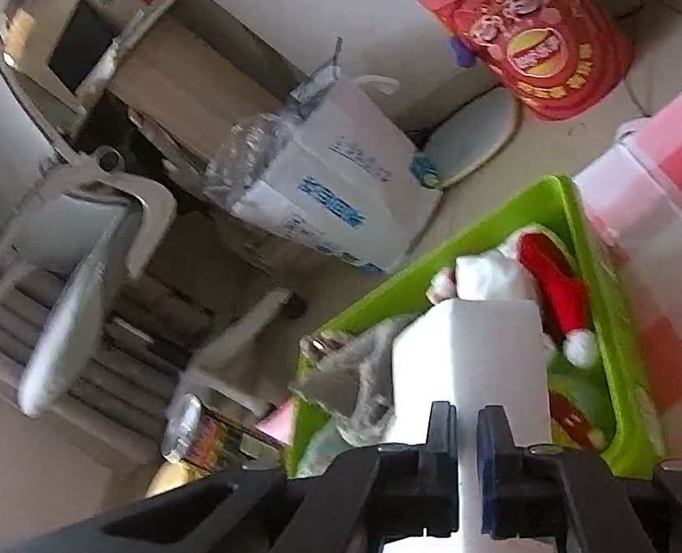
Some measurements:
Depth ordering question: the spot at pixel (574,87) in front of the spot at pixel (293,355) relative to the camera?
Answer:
yes
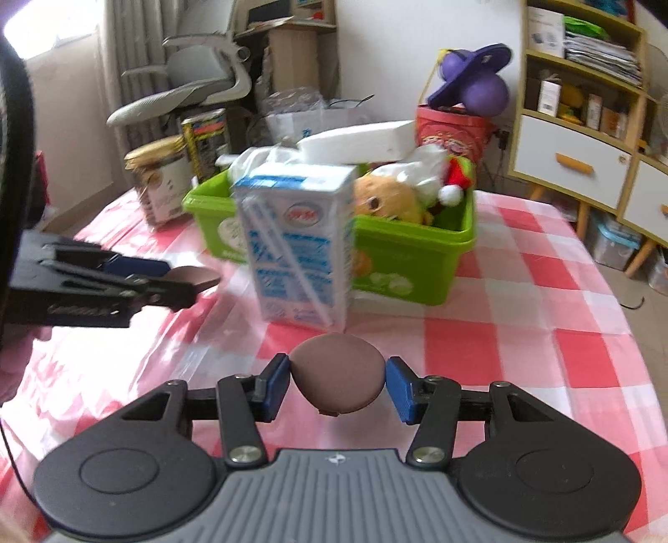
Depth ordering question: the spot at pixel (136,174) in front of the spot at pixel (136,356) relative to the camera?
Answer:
no
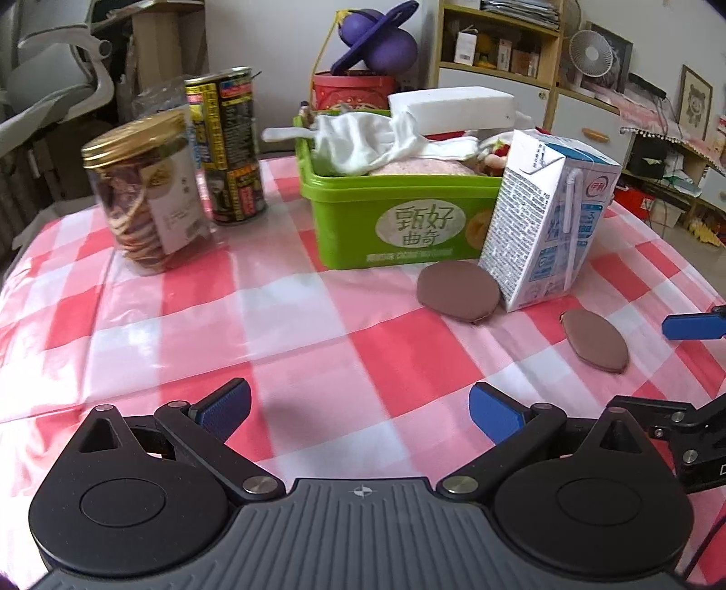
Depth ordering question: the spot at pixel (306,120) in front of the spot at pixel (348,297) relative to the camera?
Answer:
no
